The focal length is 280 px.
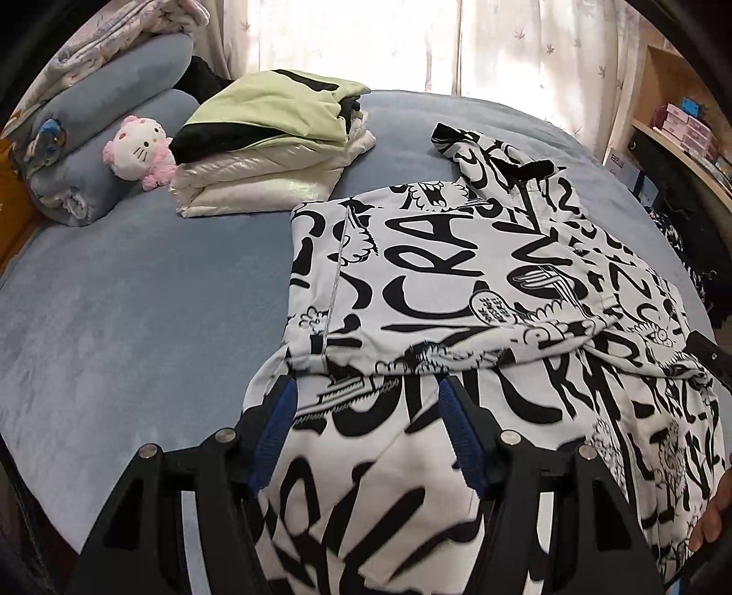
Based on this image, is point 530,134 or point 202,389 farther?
point 530,134

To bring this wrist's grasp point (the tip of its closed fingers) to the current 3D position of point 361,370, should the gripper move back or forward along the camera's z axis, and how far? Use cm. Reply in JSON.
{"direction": "forward", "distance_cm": 8.3}

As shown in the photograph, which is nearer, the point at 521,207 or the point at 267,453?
the point at 267,453

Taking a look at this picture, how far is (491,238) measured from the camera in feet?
1.031

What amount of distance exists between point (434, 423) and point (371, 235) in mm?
209

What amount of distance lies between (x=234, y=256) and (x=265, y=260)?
0.046 metres

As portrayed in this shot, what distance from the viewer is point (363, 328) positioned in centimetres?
22.8

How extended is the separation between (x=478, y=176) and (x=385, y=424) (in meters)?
0.378

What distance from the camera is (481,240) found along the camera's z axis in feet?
1.029

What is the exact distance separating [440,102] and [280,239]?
0.912m

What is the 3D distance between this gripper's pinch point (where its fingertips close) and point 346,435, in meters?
0.078

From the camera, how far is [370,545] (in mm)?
131

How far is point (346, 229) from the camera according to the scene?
0.315 m

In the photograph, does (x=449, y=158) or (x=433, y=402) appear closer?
(x=433, y=402)

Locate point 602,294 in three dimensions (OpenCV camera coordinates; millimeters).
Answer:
(292, -19, 254)

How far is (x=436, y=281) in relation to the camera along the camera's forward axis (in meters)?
0.277

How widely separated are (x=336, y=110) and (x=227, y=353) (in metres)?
0.328

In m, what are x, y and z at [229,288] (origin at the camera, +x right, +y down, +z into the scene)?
(-0.151, -0.024, 0.288)

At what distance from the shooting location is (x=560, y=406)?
181 millimetres

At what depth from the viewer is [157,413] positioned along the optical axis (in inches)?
7.45

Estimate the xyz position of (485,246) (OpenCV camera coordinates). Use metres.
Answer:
(0.144, -0.077, 0.310)

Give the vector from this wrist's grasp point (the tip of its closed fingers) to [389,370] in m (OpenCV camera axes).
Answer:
(0.019, 0.011, 0.080)

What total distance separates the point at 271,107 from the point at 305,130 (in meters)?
0.087

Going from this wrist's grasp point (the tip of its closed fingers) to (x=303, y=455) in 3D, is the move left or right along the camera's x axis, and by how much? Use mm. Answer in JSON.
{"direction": "left", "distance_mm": 42}

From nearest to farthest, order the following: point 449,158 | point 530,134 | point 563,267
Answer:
point 563,267 < point 449,158 < point 530,134

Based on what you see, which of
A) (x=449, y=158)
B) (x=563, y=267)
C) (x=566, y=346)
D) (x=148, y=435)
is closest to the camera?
(x=148, y=435)

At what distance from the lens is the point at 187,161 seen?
12.31 inches
